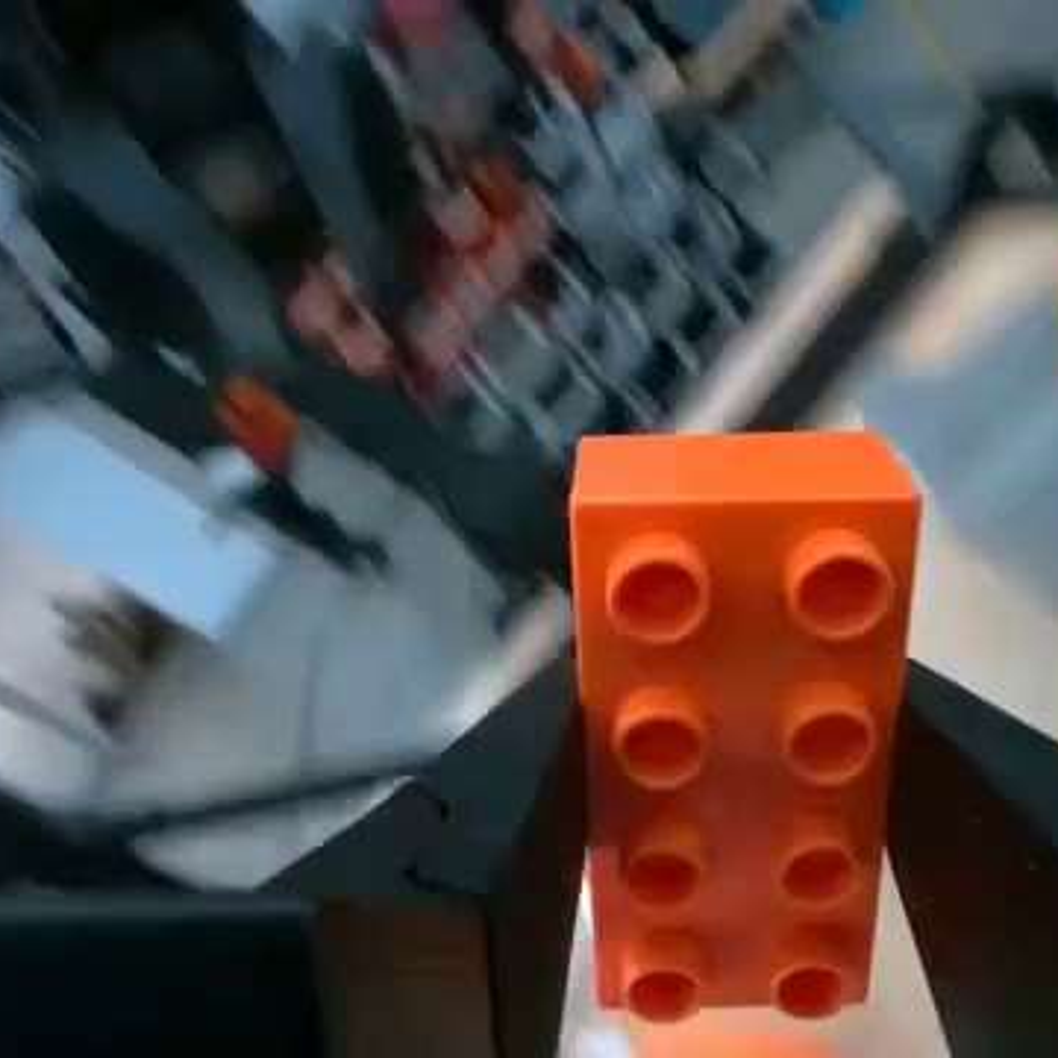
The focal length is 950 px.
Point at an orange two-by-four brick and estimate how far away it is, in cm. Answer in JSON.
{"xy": [742, 530], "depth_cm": 8.5}
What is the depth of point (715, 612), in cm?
8.8
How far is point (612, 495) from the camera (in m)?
0.085
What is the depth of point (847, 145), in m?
3.403
